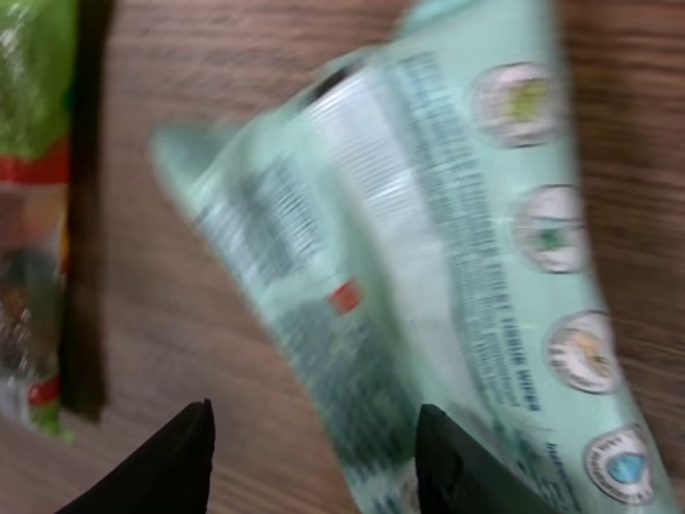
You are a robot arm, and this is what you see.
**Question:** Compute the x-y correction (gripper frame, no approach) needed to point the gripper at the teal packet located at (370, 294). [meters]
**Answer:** Right: 0.012 meters, up: 0.021 meters

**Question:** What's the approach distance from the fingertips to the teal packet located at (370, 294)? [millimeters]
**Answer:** 17 millimeters

